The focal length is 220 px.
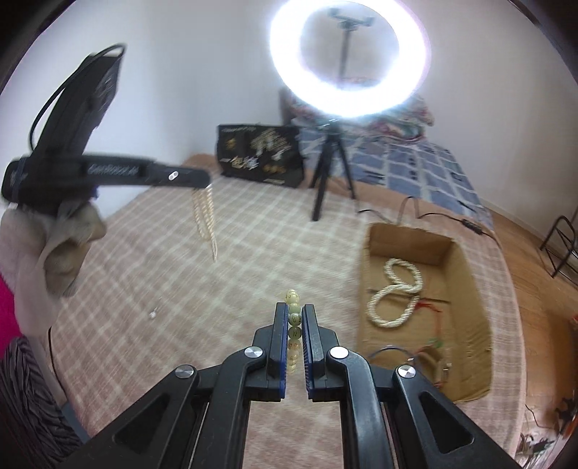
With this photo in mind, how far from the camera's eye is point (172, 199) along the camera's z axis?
1.615 ft

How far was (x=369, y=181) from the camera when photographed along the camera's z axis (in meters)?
0.61

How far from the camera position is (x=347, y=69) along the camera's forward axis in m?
1.09

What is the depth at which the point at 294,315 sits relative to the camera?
5.03 inches

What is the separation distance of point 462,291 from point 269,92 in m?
1.12

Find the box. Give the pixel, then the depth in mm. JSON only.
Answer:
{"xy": [469, 284], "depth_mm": 247}

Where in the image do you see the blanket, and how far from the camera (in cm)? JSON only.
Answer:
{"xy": [144, 274], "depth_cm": 32.4}

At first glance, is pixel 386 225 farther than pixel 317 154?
No

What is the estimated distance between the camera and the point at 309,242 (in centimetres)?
38.5

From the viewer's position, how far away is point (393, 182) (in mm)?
616

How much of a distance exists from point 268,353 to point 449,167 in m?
1.18

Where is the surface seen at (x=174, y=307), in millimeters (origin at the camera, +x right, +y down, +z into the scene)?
(-169, 82, 285)

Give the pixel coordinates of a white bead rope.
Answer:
[397,288]

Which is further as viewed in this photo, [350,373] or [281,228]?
[281,228]

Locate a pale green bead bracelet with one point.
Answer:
(293, 318)

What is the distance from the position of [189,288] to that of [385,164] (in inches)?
29.86

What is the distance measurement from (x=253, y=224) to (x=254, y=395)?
1.219ft

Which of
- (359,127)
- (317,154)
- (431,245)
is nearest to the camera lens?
(431,245)

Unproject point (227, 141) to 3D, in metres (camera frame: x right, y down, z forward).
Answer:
(-0.166, -0.285, 0.515)

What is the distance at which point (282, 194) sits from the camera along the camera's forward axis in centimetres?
50.3

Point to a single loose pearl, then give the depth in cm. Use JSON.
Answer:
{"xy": [152, 315], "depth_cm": 27.2}

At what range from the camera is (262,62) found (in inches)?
29.23

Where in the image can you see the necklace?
(205, 220)
